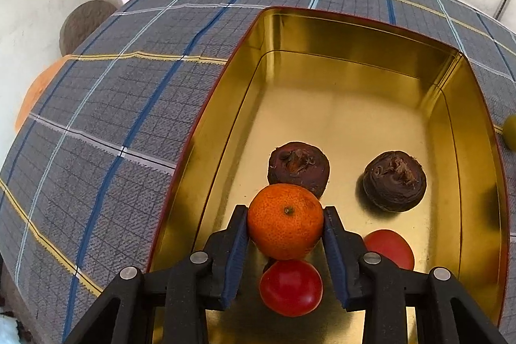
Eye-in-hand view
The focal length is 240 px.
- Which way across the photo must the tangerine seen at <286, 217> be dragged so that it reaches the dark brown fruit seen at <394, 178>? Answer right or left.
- Right
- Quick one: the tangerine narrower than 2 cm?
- No
